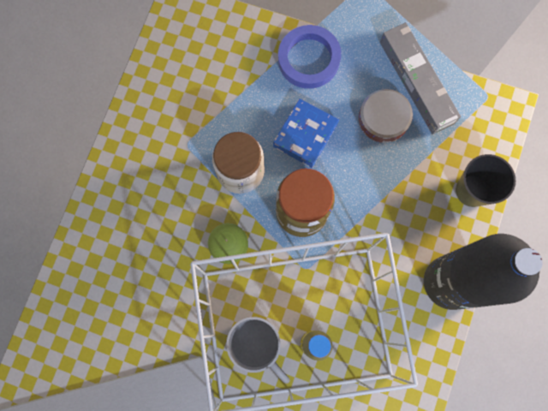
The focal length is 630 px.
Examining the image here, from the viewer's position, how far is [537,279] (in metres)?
0.785

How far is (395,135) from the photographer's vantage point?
3.404 ft

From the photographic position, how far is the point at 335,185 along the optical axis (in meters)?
1.054

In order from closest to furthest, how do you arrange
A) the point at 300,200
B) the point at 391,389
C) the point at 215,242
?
the point at 391,389 → the point at 300,200 → the point at 215,242

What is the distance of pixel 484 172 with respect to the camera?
40.70 inches

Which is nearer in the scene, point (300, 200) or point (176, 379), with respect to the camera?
point (300, 200)

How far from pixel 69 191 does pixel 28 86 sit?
360 mm

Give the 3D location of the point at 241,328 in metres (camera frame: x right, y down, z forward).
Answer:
(-0.052, 0.197, 1.005)

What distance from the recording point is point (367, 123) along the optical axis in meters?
1.039

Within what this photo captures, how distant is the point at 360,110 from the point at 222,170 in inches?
10.62

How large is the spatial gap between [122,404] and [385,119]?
62.2cm

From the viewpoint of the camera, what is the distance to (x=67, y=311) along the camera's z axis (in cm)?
101.2

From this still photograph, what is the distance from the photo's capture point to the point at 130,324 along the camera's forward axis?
3.310ft

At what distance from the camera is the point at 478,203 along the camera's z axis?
98.6 centimetres

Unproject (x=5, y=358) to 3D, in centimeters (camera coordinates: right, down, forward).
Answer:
(-43.6, 24.9, 99.7)

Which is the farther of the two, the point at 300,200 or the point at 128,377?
the point at 128,377

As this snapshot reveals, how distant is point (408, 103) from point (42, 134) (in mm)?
1207

